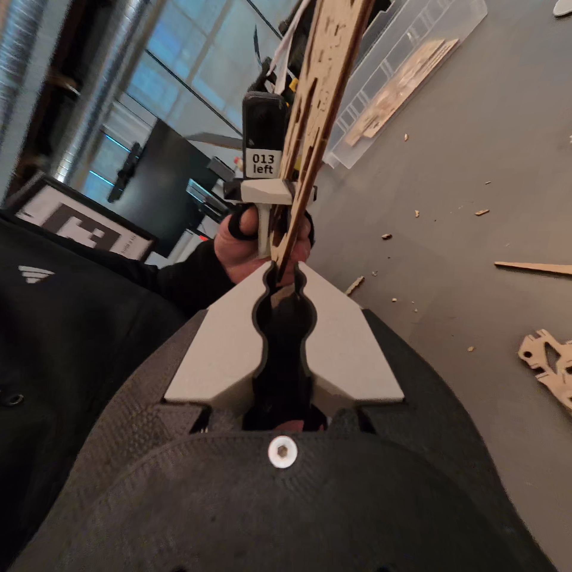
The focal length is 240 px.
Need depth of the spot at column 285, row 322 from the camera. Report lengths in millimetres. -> 343 millimetres
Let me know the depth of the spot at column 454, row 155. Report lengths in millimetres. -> 255 millimetres
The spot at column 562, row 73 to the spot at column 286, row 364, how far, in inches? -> 14.3 inches
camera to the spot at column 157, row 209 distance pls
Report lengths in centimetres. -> 339.5 centimetres
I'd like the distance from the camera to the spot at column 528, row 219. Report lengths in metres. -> 0.164 metres
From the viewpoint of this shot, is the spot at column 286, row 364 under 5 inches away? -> no
